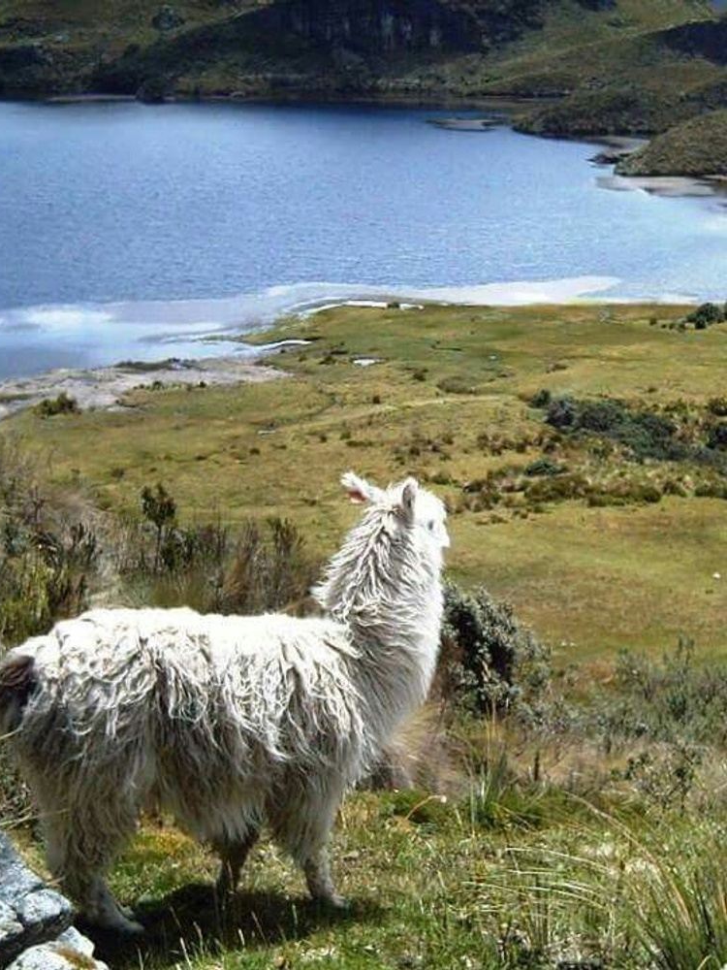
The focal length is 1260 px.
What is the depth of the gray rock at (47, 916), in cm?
379.1
